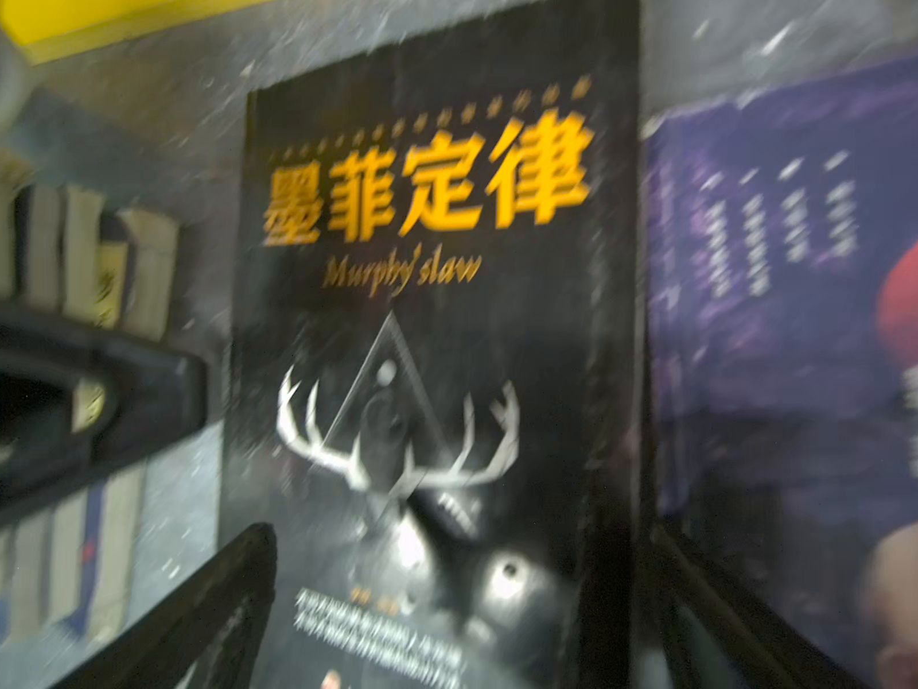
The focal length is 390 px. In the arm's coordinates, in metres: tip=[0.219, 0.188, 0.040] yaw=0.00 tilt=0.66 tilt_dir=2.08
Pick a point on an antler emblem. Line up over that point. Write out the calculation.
Antler emblem: at (413, 475)
Spot straight below the gripper: (489, 524)
Offset right in the image: about -0.025 m
Offset up in the image: about 0.011 m
Image right, in the arm's axes = (cos(yaw), sin(yaw)) = (cos(0.00), sin(0.00)) = (1.000, 0.000)
Image up, in the arm's axes = (-sin(yaw), cos(yaw)) = (0.000, 1.000)
Move = offset right * image right + offset up * image up = -0.025 * (1.000, 0.000) + 0.011 * (0.000, 1.000) = (-0.025, 0.011) m
Goal = tip + move = (0.219, 0.188) + (-0.025, 0.011) = (0.194, 0.199) m
Length of the move = sqrt((-0.025)^2 + 0.011^2) = 0.027 m
Lined up before moving (within 0.02 m)? 0.027 >= 0.02, so no
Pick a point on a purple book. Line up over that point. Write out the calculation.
Purple book: at (850, 333)
Spot straight below the gripper: (489, 524)
Offset right in the image: about 0.091 m
Offset up in the image: about 0.051 m
Image right, in the arm's axes = (cos(yaw), sin(yaw)) = (cos(0.00), sin(0.00)) = (1.000, 0.000)
Image up, in the arm's axes = (-sin(yaw), cos(yaw)) = (0.000, 1.000)
Move = offset right * image right + offset up * image up = 0.091 * (1.000, 0.000) + 0.051 * (0.000, 1.000) = (0.091, 0.051) m
Goal = tip + move = (0.219, 0.188) + (0.091, 0.051) = (0.310, 0.239) m
Length of the move = sqrt(0.091^2 + 0.051^2) = 0.104 m
Lined up before moving (within 0.02 m)? 0.104 >= 0.02, so no
